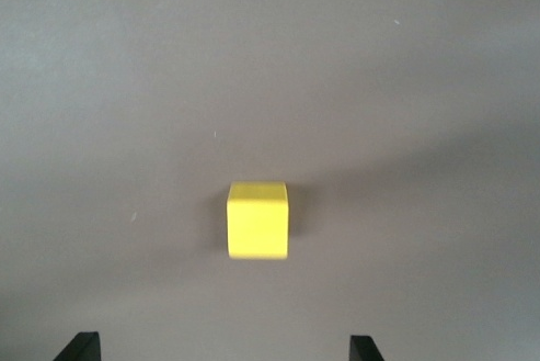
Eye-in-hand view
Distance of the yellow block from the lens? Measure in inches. about 13.7 inches
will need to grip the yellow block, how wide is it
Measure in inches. about 1.9 inches
